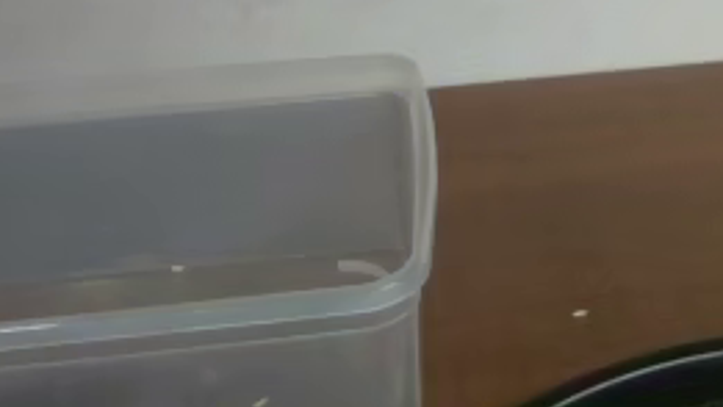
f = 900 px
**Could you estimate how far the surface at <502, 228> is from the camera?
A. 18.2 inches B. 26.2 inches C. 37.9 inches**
A

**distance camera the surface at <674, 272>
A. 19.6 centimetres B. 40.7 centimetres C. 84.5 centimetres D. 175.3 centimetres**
B

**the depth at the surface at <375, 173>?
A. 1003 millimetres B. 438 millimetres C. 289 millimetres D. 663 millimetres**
B

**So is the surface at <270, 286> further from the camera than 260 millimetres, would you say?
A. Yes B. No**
A

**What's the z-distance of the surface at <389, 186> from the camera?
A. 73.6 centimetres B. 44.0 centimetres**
B

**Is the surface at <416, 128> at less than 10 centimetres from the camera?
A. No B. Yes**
A

